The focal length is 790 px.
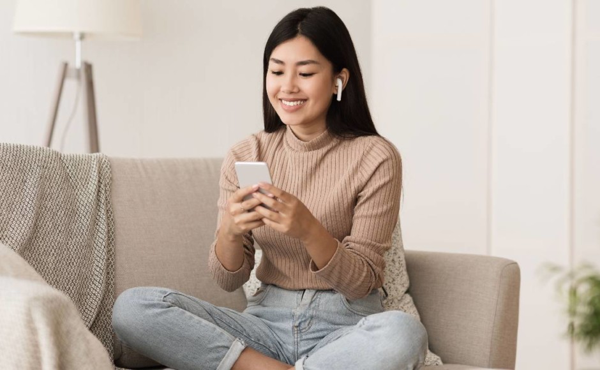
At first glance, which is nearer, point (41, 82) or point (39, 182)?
point (39, 182)

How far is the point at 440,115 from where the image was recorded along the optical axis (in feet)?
11.0

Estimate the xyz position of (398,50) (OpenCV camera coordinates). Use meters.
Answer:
(0.43, -0.59, 3.43)

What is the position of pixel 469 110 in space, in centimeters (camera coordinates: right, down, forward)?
(71, -31, 328)

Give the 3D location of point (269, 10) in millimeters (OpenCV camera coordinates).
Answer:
(-145, -818, 3684)

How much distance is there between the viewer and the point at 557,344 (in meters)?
3.04

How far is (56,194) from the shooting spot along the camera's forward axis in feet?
6.09

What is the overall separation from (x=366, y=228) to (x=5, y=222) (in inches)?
31.6

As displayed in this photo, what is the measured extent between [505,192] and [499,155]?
0.49ft

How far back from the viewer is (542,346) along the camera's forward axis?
3.07 metres

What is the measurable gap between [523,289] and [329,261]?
1662mm

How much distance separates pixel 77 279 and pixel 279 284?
0.47 m

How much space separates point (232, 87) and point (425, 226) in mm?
1092

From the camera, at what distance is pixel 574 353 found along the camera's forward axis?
3020 millimetres

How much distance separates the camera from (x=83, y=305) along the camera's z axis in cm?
180

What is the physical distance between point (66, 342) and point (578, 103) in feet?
7.70

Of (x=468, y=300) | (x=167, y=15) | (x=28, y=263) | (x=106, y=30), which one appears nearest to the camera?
(x=28, y=263)

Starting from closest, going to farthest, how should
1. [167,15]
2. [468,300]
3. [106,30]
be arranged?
[468,300]
[106,30]
[167,15]

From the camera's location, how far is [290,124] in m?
1.83

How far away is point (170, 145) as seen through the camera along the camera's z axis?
3.53m

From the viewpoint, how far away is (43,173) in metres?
1.85

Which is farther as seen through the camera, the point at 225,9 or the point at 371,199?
the point at 225,9

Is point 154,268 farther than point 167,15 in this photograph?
No
